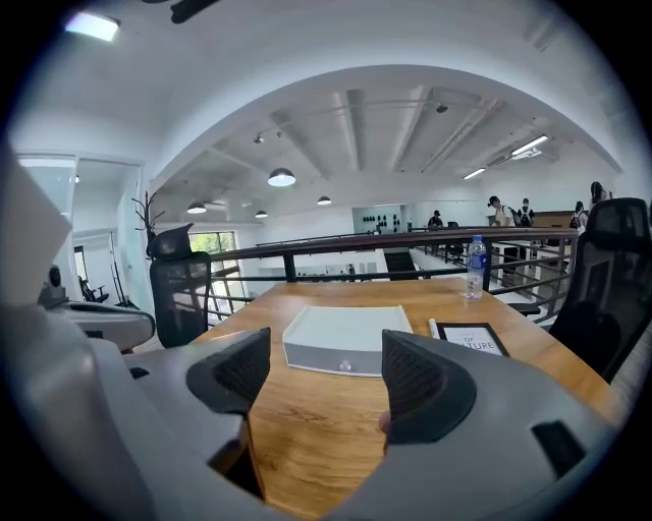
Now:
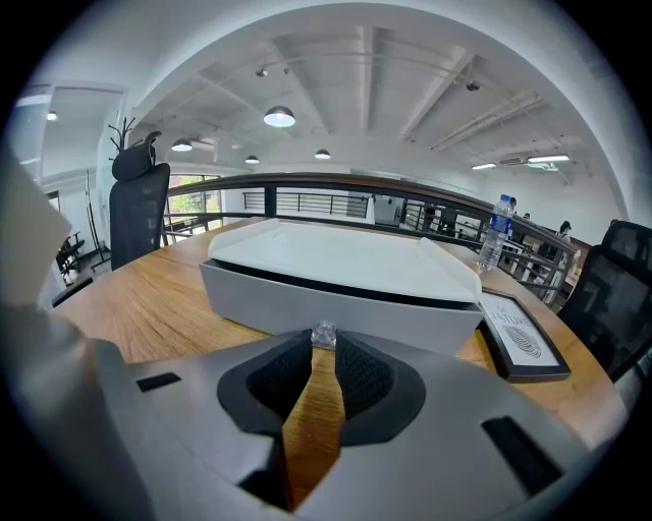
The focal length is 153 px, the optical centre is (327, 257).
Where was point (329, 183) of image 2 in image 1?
[336, 247]
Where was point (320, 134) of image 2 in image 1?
[319, 183]
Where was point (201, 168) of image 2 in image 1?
[215, 226]
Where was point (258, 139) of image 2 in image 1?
[264, 195]
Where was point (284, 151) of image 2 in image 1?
[289, 202]
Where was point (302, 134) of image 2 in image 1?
[302, 186]
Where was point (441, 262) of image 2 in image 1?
[403, 326]
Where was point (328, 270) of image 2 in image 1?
[343, 344]
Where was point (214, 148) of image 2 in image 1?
[226, 208]
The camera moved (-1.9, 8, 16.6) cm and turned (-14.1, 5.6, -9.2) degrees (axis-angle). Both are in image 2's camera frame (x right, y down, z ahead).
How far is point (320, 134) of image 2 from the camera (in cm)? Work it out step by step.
Match in image 1: (319, 183)
Lens distortion: too large to triangulate
Depth ≈ 458.5 cm
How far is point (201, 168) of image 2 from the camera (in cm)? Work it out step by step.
Match in image 1: (215, 226)
Lens distortion: too large to triangulate
Depth ≈ 386.4 cm
